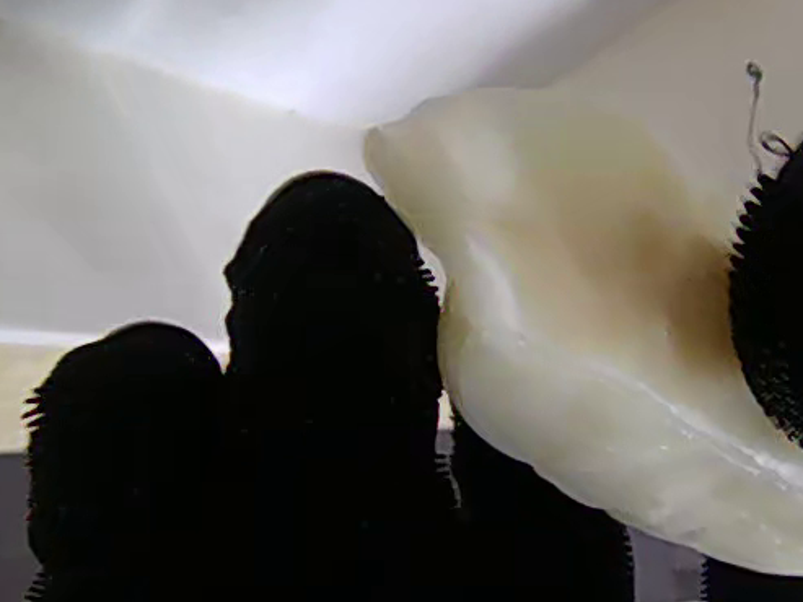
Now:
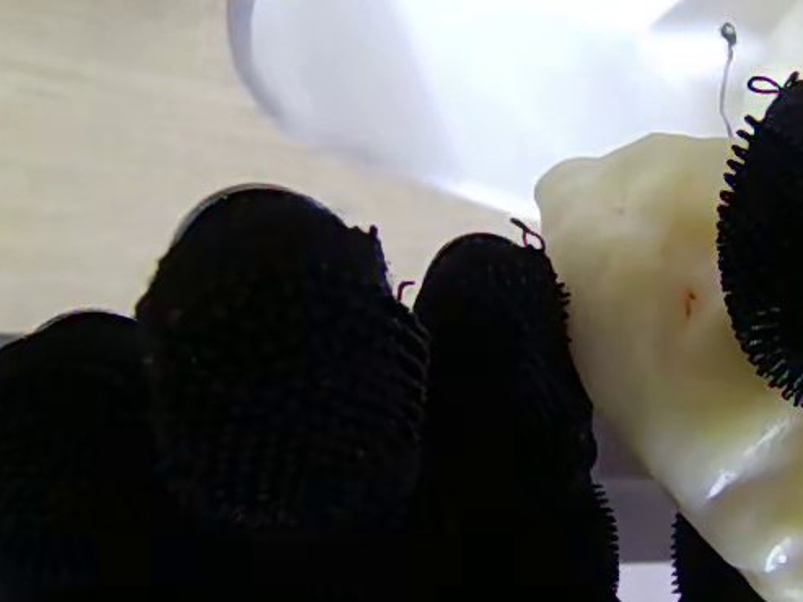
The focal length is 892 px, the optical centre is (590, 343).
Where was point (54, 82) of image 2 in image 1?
out of view
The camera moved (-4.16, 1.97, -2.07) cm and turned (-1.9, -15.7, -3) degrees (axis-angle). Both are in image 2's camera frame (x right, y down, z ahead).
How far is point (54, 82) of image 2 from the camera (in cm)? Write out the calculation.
In image 1: out of view, so can't triangulate
Depth by eye ≈ 19.8 cm
